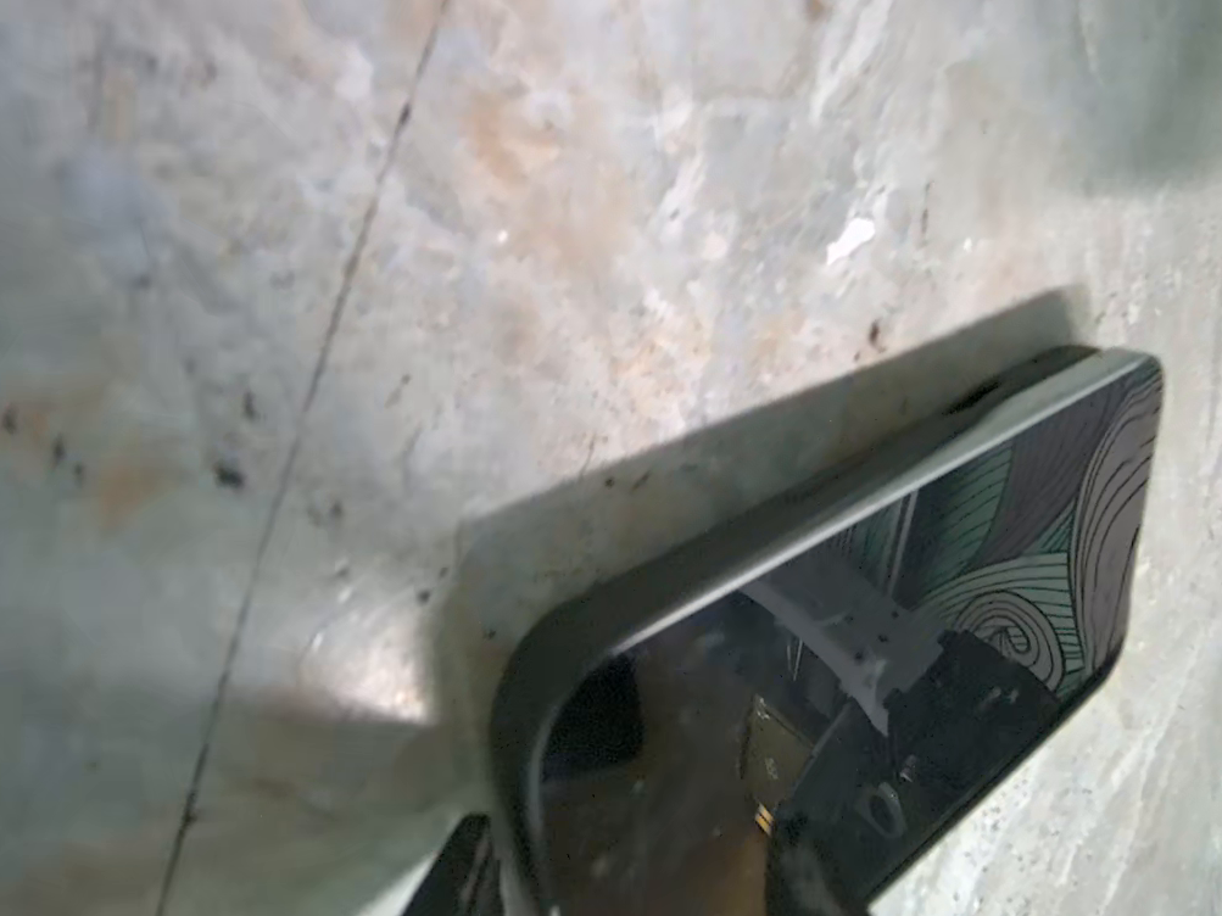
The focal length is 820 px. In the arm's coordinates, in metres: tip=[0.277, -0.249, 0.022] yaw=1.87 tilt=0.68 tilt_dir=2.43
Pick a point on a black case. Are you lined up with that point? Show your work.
Black case: at (517, 772)
Going straight down, the gripper lands at: (593, 830)
Gap right in the picture ≈ -0.010 m
Gap up in the picture ≈ 0.009 m
Picture right, in the arm's axes = (cos(yaw), sin(yaw)) = (cos(1.87), sin(1.87)) = (-0.295, 0.956)
Picture up, in the arm's axes = (-sin(yaw), cos(yaw)) = (-0.956, -0.295)
Move = gap right × picture right + gap up × picture up = -0.010 × (-0.295, 0.956) + 0.009 × (-0.956, -0.295) = (-0.006, -0.012) m
Target = tip + move = (0.277, -0.249) + (-0.006, -0.012) = (0.271, -0.261) m
Distance to move = √((-0.006)² + (-0.012)²) = 0.013 m
Lined up (within 0.02 m)? 0.013 < 0.02, so yes
